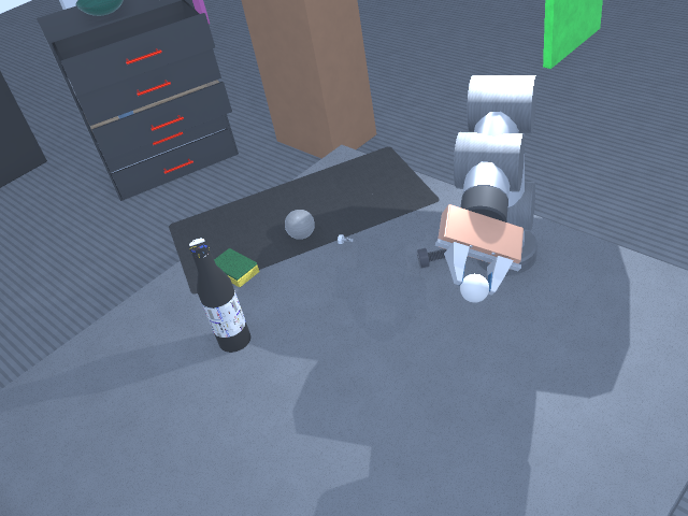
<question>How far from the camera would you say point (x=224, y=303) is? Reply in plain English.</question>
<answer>Roughly 116.8 cm from the viewpoint.</answer>
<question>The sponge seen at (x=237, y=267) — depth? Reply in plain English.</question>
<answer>137.8 cm.</answer>
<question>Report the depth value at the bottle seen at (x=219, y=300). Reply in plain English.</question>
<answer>116.0 cm from the camera.</answer>
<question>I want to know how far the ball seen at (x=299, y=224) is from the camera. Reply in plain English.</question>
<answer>It's about 141.2 cm away.</answer>
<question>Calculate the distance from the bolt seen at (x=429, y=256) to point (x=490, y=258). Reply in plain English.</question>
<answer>Somewhere around 35.3 cm.</answer>
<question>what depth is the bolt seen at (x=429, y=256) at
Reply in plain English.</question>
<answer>Depth: 131.6 cm.</answer>
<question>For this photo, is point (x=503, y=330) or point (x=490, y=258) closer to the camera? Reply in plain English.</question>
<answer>Looks like point (x=490, y=258).</answer>
